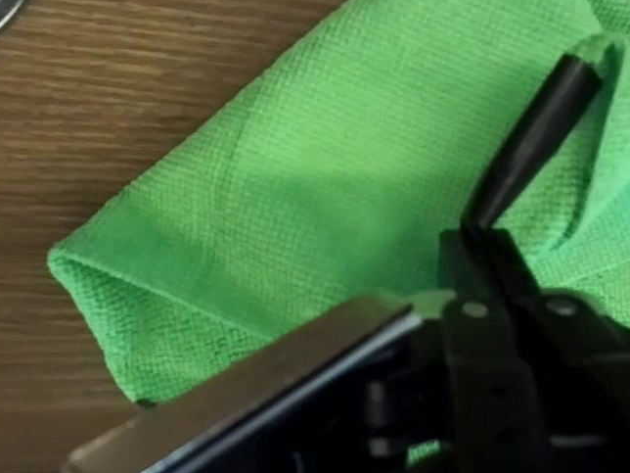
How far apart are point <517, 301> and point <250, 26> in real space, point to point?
Straight-line distance, point <517, 301> to point <250, 26>: 122 millimetres.
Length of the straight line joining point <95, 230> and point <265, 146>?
Point <95, 230> and point <265, 146> are 52 millimetres apart.
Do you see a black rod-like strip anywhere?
Yes.
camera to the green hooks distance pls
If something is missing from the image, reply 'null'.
null
